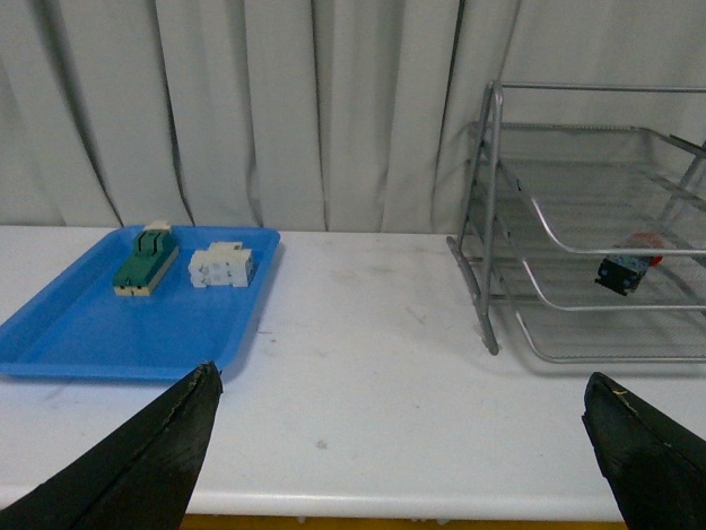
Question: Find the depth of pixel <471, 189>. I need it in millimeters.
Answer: 628 mm

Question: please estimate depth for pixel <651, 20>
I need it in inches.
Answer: 22.8 in

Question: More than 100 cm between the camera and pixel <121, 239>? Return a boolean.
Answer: false

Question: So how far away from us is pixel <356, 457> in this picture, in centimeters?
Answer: 38.4 cm

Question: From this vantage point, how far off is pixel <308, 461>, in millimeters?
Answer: 380 mm

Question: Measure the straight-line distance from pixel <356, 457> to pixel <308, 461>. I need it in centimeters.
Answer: 4.1 cm

